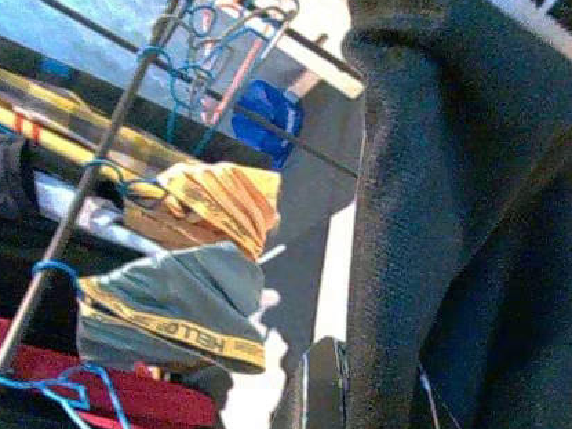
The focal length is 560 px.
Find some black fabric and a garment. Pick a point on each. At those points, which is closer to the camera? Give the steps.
Black fabric: pixel (540, 213), depth ≈ 11.1 cm
Garment: pixel (174, 312), depth ≈ 78.1 cm
Comparison: 11.1 < 78.1
Closer: black fabric
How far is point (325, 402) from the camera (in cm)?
7.6
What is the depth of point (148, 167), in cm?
91.9
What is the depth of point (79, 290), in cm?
75.9
